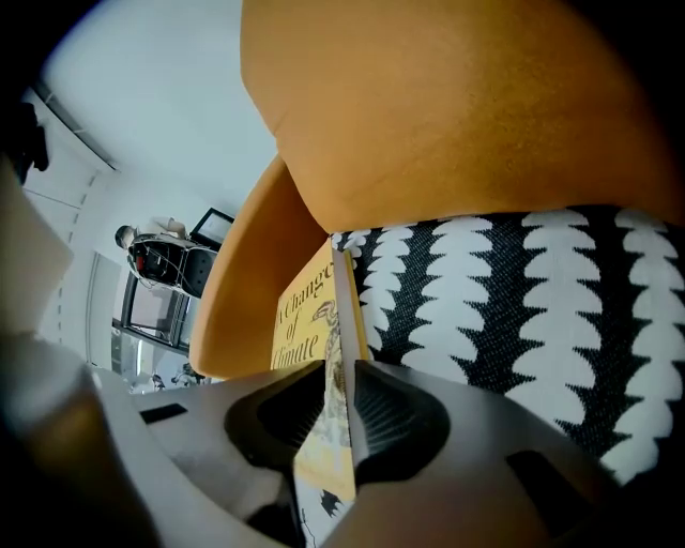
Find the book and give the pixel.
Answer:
(311,311)

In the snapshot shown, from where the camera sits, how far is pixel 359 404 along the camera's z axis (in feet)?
0.295

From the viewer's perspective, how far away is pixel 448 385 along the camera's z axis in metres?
0.054
